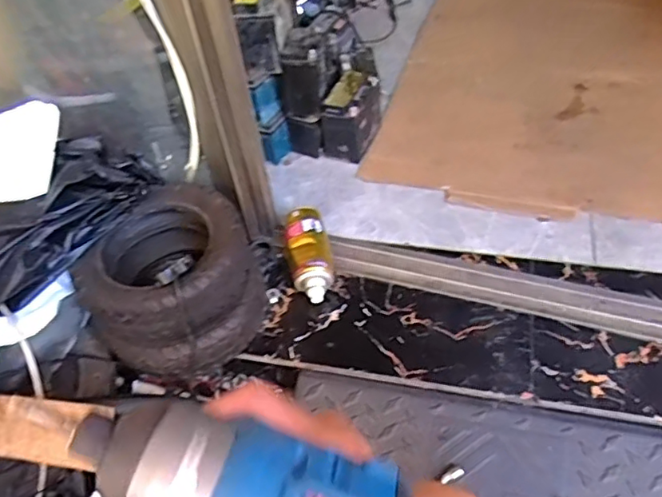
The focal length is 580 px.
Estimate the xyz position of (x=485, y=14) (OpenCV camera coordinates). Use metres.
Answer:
(0.418, -0.633, 1.560)

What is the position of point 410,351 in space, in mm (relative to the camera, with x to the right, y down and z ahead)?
(122, 157, 875)

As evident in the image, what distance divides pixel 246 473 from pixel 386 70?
129.4 centimetres

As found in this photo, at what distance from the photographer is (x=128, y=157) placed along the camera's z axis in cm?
89.6

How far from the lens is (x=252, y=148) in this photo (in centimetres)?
92.1

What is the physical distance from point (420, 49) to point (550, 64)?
12.10 inches

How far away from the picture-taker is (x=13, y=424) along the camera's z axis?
27.82 inches

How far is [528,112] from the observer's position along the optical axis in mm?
1260

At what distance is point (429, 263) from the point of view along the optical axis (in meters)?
0.992

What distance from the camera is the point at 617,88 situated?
1304mm

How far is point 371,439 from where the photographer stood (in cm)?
81.2

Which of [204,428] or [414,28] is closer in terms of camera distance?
[204,428]

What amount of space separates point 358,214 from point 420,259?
0.154 metres

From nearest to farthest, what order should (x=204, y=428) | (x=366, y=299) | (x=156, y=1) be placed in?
(x=204, y=428) < (x=156, y=1) < (x=366, y=299)

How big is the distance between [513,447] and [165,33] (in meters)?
0.723

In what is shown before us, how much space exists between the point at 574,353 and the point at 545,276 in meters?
0.151

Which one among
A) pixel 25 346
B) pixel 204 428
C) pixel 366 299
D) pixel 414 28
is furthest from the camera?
pixel 414 28

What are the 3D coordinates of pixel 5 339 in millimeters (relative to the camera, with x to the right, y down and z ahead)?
(-456, 127, 807)

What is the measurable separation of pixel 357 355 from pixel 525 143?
60.7cm

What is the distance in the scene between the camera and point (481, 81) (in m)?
1.330

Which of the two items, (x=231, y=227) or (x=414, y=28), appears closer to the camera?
(x=231, y=227)

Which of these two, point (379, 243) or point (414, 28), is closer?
point (379, 243)

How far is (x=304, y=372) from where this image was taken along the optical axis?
0.876 metres
